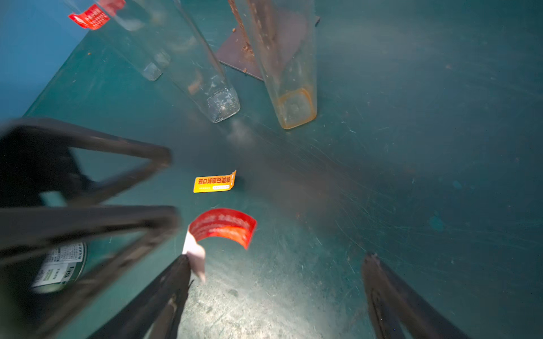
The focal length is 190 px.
Operator: Is it the spot at pixel (316, 276) or the spot at pixel (337, 76) that's closer to the camera?
Robot: The spot at pixel (316, 276)
Operator: Tell me which of the spot at pixel (230, 284) and the spot at pixel (94, 146) is more distant from the lens.
Robot: The spot at pixel (230, 284)
Operator: How distant is the spot at pixel (242, 267) from the spot at pixel (175, 128) in m? Round it.
Robot: 0.24 m
Operator: Let me know whether the spot at pixel (175, 128) is farther from the camera than 0.14 m. Write 1 for yes and 0 for no.
Robot: 1
Operator: Give the 3D distance separating the spot at pixel (229, 149) and the spot at pixel (337, 76). Measure in m. Round it.
Robot: 0.19 m
